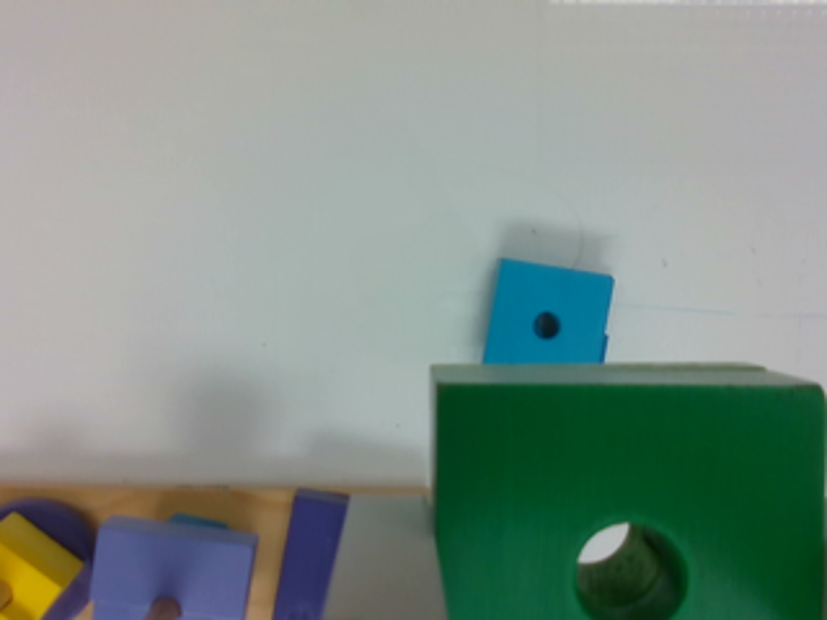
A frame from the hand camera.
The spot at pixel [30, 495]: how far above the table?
about 1.8 cm

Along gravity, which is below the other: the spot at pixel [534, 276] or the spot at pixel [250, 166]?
the spot at pixel [250, 166]

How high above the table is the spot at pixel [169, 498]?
about 1.9 cm

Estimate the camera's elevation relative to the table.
about 48.8 cm

